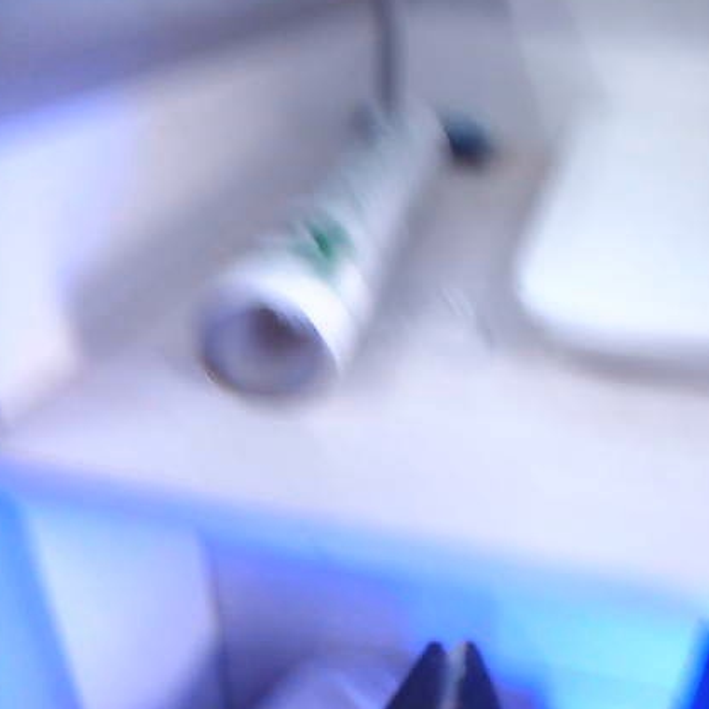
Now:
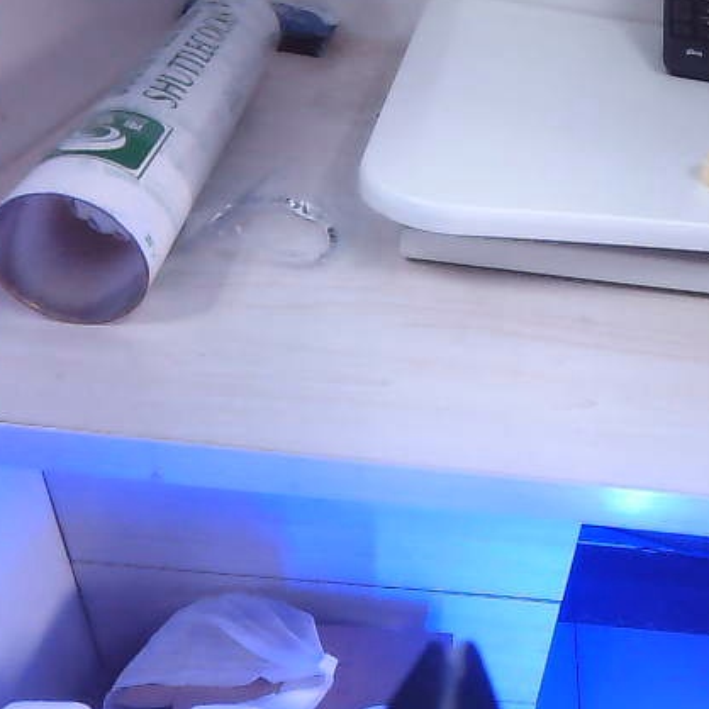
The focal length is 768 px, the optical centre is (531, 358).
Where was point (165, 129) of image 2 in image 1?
[351, 235]
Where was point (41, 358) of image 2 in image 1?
[231, 435]
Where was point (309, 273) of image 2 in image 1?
[464, 368]
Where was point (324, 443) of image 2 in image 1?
[472, 535]
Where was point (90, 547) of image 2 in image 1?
[238, 606]
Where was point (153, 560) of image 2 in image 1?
[292, 625]
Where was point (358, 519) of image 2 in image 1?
[485, 606]
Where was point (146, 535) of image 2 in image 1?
[289, 600]
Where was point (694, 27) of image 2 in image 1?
out of view
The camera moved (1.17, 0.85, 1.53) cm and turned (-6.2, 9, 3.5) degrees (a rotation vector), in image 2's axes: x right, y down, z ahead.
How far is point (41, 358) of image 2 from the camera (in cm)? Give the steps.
Match in image 1: (231, 435)
Lens distortion: small
Without the rotation = (231, 435) rotated by (6.2, -9, -3.5) degrees = (87, 378)
Shift in x = 87 - 41 = 46 px
Pixels from centre = 87 - 531 = -444 px
Depth = (focal length · move right - pixels from centre · move ahead) / shift = (768 · 1.17 - (-444) · 1.53) / 46 = (898.56 - (-679.32)) / 46 = 1577.88 / 46 = 34.3 cm
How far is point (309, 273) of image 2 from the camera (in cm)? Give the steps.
Match in image 1: (464, 368)
Lens distortion: small
Without the rotation = (464, 368) rotated by (6.2, -9, -3.5) degrees = (337, 292)
Shift in x = 337 - 309 = 28 px
Pixels from centre = 337 - 531 = -194 px
Depth = (focal length · move right - pixels from centre · move ahead) / shift = (768 · 1.17 - (-194) · 1.53) / 28 = (898.56 - (-296.82)) / 28 = 1195.38 / 28 = 42.7 cm
